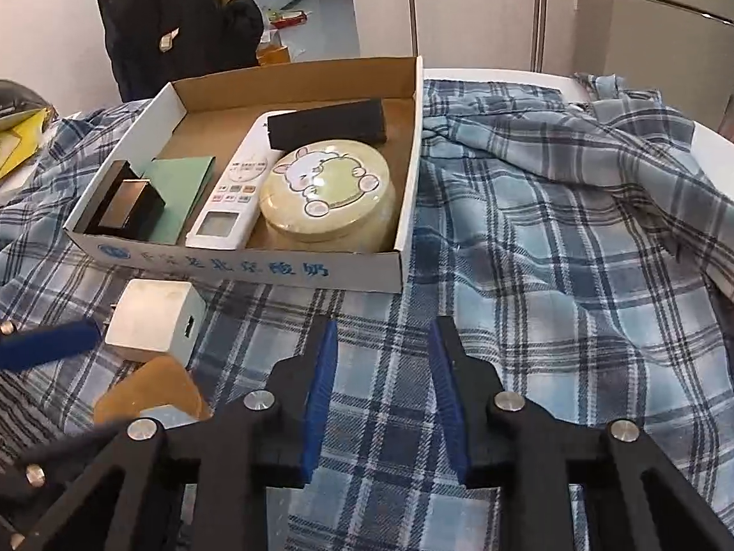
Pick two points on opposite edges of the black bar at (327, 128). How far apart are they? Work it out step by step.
Actual size ≈ 7.0 cm
Edge pixels: (268, 137), (385, 121)
Apparent size = √((385 - 268)² + (137 - 121)²) = 118 px
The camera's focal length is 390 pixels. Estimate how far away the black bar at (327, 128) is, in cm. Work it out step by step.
Depth = focal length · actual size / apparent size = 390 · 7.0 / 118 = 23.1 cm
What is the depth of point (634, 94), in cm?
30.6
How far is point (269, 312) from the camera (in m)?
0.20
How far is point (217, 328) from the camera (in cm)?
20.0
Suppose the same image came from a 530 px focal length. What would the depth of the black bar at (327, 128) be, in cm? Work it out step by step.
Depth = focal length · actual size / apparent size = 530 · 7.0 / 118 = 31.4 cm
